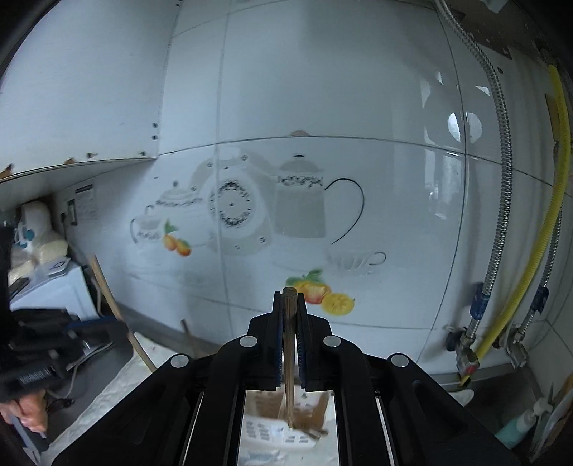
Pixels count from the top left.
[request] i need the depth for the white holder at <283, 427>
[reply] 22.1 cm
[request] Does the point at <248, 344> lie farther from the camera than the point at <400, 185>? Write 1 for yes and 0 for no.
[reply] 0
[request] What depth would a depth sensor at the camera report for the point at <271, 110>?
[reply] 24.1 cm
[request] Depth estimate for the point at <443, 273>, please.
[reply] 23.7 cm
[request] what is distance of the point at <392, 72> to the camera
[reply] 18.4 cm
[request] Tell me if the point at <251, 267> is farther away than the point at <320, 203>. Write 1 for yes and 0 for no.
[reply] 1
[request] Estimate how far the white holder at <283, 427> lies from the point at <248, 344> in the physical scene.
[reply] 25.5 cm
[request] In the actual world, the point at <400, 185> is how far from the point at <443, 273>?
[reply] 13.1 cm
